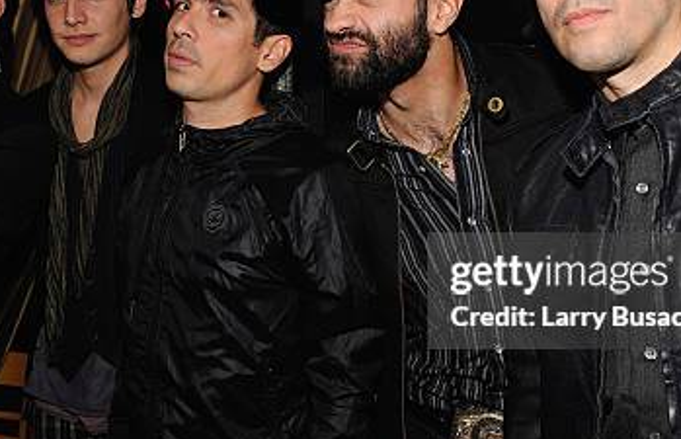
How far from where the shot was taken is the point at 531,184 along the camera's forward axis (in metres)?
1.96

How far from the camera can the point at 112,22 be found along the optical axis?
9.44 ft

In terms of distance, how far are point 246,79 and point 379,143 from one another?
0.42 meters

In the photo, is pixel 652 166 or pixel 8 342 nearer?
pixel 652 166

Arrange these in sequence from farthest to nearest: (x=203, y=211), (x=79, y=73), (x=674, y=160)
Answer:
(x=79, y=73), (x=203, y=211), (x=674, y=160)

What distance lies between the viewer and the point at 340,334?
7.17ft

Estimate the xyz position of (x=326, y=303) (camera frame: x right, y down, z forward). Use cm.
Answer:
(-3, 21, 220)

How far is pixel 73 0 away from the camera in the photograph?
288 cm

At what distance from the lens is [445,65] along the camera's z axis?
2474 mm

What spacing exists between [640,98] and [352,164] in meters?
0.94

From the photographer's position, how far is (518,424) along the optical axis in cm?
191

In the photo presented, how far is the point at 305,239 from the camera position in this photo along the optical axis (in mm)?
2200

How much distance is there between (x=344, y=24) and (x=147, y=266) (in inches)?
33.7

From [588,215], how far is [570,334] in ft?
0.79

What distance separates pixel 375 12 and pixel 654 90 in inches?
37.2

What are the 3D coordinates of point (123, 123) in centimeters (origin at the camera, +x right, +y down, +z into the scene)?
(-69, -30, 276)

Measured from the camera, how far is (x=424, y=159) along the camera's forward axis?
7.86ft

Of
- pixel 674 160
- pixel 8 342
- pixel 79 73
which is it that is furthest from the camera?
pixel 8 342

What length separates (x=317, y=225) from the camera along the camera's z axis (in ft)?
7.24

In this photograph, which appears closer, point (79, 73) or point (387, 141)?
point (387, 141)

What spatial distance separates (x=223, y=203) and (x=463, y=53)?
0.83 metres

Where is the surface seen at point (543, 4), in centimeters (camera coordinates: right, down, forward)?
(41, -44, 176)

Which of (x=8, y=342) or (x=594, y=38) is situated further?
(x=8, y=342)
